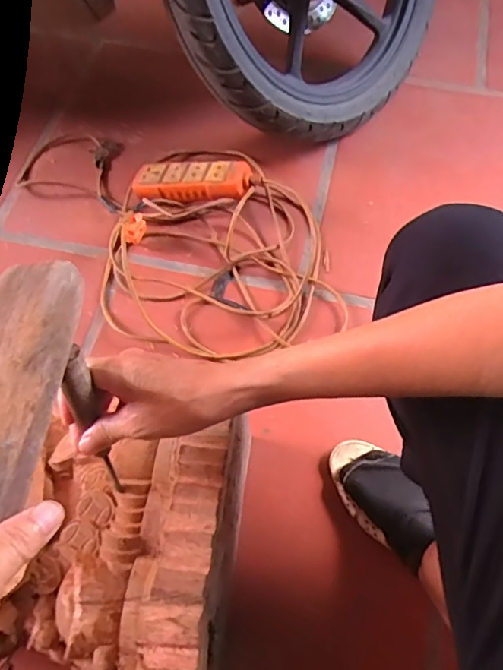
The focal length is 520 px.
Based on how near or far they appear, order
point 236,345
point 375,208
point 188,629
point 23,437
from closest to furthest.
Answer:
point 23,437
point 188,629
point 236,345
point 375,208

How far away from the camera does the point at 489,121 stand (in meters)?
0.940

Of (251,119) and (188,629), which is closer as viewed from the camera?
(188,629)

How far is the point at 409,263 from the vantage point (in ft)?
1.259

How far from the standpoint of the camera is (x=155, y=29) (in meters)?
0.960

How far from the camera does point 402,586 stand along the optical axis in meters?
0.633

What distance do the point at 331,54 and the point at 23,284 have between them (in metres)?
0.875

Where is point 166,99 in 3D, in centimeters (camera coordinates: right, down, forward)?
(-15.7, -43.4, 94.7)

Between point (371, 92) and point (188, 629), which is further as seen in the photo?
point (371, 92)

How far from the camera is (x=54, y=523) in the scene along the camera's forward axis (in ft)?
0.852

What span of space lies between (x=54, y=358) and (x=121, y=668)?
273 millimetres

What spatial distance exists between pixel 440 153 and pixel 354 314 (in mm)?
378

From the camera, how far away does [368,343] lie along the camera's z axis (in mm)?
329

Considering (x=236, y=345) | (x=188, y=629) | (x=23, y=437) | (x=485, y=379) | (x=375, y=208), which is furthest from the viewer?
(x=375, y=208)

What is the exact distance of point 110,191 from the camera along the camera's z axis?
87.1 centimetres

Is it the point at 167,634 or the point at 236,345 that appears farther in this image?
the point at 236,345

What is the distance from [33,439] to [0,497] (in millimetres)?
36

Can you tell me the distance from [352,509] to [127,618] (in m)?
0.306

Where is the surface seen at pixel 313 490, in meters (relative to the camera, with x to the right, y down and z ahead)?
(0.077, 0.194, 0.644)

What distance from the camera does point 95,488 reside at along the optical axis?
0.457m

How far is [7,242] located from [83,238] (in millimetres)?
120

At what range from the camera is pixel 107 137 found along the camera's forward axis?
93.2 centimetres

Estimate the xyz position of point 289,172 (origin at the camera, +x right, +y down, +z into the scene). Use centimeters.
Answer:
(6.4, -27.8, 87.9)
